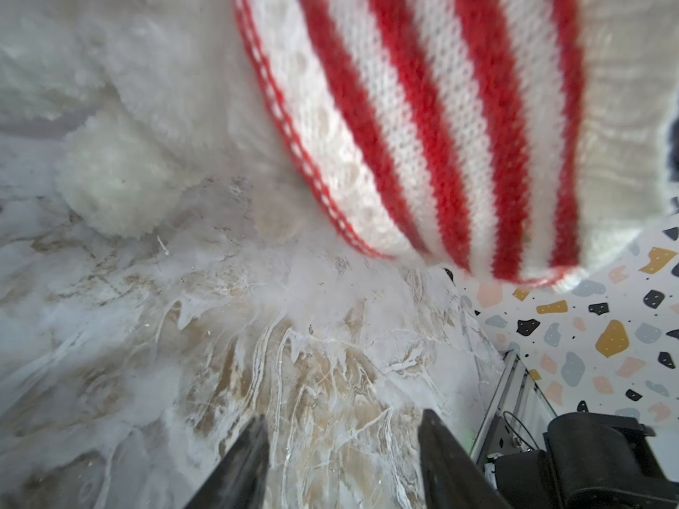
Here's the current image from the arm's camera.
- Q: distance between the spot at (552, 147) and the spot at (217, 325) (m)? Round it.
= 0.23
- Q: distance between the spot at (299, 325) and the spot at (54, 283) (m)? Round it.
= 0.17
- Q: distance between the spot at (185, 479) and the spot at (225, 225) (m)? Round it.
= 0.19
